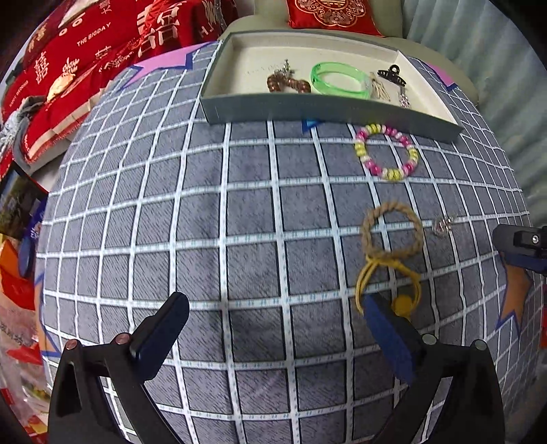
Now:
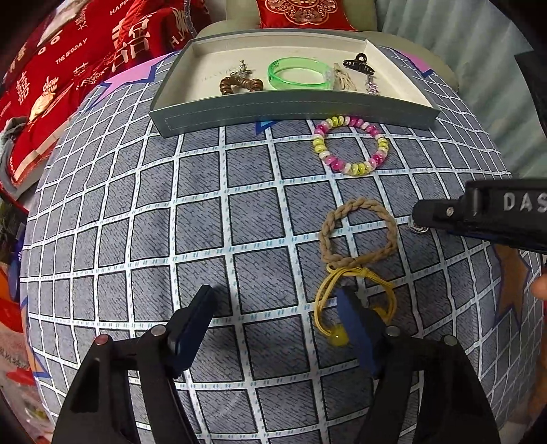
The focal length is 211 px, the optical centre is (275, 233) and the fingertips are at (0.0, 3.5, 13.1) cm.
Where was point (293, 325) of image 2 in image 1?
[334, 308]
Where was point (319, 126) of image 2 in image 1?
[360, 131]
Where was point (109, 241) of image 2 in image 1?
[151, 221]
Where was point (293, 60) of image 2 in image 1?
[334, 65]
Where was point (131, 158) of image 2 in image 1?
[175, 141]
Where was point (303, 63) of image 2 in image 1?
[342, 68]
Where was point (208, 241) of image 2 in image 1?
[260, 226]
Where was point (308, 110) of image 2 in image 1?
[350, 115]
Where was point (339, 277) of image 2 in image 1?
[375, 267]
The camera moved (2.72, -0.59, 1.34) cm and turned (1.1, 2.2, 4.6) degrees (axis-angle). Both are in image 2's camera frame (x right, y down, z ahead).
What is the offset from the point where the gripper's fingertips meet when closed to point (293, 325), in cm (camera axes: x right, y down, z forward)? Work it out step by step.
In image 1: (334, 308)
Lens distortion: too large to triangulate
Estimated depth ~ 11.6 cm
Right of the camera ~ 1.0 cm
Down from the camera ~ 5.4 cm
Offset = (right, down, depth) - fingertips = (1.0, 5.4, 11.6) - (0.0, 3.5, 13.1) = (1.0, 1.9, -1.5) cm
Between the fingers? maybe
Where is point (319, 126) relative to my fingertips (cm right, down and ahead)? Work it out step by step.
In image 1: (360, 131)
Lens distortion: too large to triangulate
Estimated depth ~ 16.0 cm
Right of the camera ~ 3.7 cm
Down from the camera ~ -9.2 cm
Offset = (right, down, depth) - fingertips = (3.7, -9.2, 16.0) - (0.0, 3.5, 13.1) = (3.7, -12.7, 2.9) cm
Between the fingers? no
